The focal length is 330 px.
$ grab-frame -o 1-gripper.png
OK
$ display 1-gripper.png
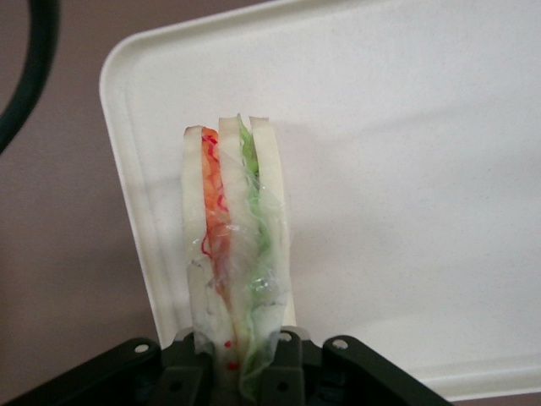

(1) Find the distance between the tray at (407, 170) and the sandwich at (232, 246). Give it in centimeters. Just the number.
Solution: 14.2
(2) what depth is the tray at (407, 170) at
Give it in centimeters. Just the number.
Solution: 20.8
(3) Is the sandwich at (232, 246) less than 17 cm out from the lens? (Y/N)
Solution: Y.
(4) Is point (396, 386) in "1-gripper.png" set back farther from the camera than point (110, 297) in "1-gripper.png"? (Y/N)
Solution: N.
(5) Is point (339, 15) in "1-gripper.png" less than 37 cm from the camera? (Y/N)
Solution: Y.
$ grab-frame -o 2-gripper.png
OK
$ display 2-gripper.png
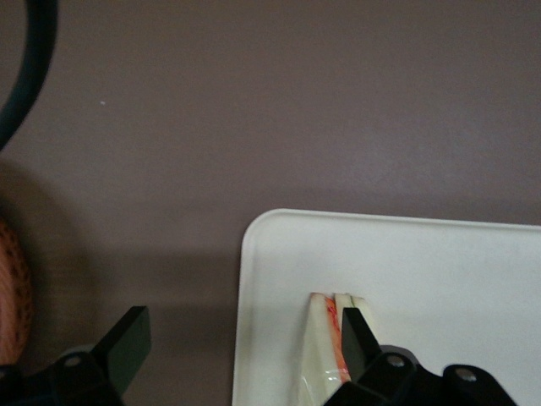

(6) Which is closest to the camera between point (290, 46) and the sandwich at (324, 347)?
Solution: sandwich at (324, 347)
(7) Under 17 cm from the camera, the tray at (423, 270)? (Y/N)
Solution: N.
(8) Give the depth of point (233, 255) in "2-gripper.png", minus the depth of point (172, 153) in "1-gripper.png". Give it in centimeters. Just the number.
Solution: 7.1
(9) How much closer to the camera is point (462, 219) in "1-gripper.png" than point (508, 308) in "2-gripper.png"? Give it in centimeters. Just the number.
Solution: 6.5
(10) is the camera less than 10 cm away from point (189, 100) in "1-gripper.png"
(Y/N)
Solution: N.
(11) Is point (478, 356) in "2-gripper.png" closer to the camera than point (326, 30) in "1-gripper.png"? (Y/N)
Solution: N.
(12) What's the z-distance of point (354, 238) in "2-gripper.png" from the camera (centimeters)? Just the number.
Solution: 28.0
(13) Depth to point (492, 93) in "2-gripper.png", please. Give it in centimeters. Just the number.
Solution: 27.7
